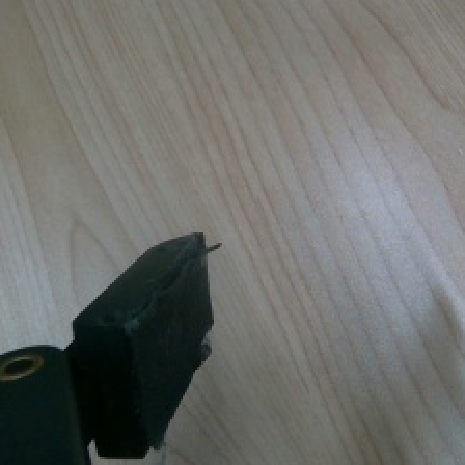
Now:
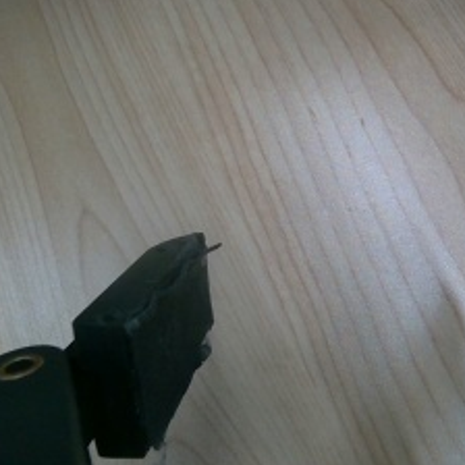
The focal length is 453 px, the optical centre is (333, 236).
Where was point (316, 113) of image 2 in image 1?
[305, 122]
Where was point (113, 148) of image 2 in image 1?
[103, 159]
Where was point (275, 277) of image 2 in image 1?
[267, 285]
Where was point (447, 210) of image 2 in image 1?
[436, 216]
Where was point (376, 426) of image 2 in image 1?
[370, 431]
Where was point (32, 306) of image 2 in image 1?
[24, 318]
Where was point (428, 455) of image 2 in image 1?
[421, 459]
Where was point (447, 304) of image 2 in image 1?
[438, 308]
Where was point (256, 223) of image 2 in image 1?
[247, 231]
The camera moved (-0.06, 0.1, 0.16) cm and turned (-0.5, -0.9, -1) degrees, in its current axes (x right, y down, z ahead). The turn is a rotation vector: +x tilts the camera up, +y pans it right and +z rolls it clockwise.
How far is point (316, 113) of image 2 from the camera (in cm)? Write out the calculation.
In image 1: (305, 122)
Lens distortion: small
Corrected for the turn = (305, 122) rotated by (0.5, 0.9, 1) degrees = (314, 117)
Disparity in y = 117 − 113 = 4 px, too small to triangulate
Depth ≈ 15.2 cm
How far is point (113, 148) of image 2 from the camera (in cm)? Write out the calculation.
In image 1: (103, 159)
Lens distortion: small
Corrected for the turn = (103, 159) rotated by (0.5, 0.9, 1) degrees = (113, 152)
Disparity in y = 152 − 148 = 4 px, too small to triangulate
Depth ≈ 14.8 cm
